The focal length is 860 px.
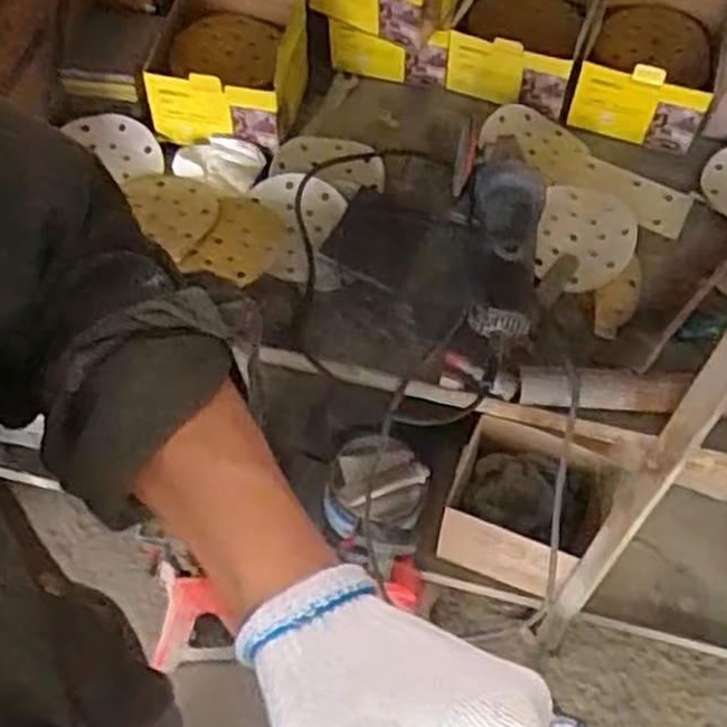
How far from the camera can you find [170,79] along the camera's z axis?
97.5cm

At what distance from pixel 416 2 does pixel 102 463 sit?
0.745 meters

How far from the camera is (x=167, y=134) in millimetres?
1036

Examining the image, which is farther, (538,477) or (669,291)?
(538,477)

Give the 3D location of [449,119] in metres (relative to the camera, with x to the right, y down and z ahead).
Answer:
(0.110, -0.315, 1.082)

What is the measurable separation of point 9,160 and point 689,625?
50.66 inches

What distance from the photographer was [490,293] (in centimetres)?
91.9

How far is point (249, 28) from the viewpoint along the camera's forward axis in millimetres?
1042

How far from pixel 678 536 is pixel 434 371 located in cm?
65.9

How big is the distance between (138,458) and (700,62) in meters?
0.927

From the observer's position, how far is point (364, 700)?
0.901ft

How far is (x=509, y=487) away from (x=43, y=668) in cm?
100.9

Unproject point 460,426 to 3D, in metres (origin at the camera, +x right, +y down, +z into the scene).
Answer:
(0.146, 0.094, 1.293)

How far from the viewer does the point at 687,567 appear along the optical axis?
1321 mm

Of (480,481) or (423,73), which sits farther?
(480,481)

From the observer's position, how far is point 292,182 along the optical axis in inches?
39.32

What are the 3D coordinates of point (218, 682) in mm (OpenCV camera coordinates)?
(-215, 474, 1322)

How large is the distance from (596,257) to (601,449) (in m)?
0.377

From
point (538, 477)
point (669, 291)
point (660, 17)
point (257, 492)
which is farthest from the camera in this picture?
point (538, 477)

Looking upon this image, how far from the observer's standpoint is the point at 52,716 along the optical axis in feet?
1.135

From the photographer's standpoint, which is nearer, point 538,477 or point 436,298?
point 436,298

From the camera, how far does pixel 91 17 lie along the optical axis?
1.132 metres

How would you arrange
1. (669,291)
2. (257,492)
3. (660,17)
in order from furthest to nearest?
(660,17)
(669,291)
(257,492)
